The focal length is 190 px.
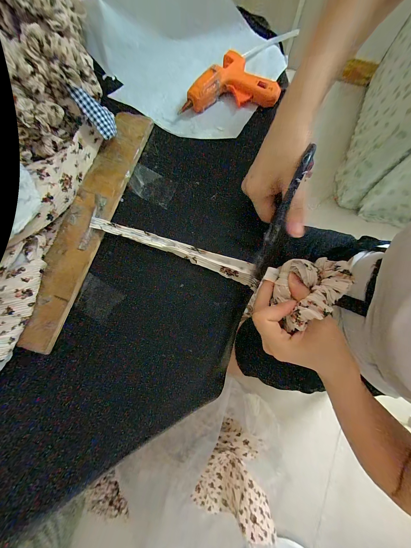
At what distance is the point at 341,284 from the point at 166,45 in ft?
1.593

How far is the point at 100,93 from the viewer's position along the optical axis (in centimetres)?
30.9

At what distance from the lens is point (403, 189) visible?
0.862m

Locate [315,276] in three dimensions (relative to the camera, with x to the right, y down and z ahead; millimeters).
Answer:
(119, 3, 210)

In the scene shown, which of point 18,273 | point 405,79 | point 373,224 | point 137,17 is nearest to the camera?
point 18,273

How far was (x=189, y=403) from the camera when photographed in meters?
0.259

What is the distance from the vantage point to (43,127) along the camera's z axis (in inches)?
9.74

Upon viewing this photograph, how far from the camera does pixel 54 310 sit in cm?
24.6

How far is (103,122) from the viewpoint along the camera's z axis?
274 mm

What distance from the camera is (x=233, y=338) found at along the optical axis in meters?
0.310

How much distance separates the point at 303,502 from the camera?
0.858 m

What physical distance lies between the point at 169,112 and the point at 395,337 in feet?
1.465

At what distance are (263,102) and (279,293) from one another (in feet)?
1.046

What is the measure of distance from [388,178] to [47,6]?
1150 mm

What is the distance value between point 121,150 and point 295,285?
0.316 meters

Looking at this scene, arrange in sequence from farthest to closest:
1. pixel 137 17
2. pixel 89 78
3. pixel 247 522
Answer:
pixel 247 522, pixel 137 17, pixel 89 78

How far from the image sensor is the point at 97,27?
0.312 meters

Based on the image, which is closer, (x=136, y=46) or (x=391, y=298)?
(x=391, y=298)

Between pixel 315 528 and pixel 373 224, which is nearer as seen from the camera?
pixel 315 528

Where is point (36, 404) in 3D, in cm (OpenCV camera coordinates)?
(-21.6, 16.7, 24.8)

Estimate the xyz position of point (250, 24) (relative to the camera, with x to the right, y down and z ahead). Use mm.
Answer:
(81, -452, 351)

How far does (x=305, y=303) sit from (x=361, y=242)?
347mm

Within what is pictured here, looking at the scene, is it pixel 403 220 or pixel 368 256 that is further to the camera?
pixel 403 220
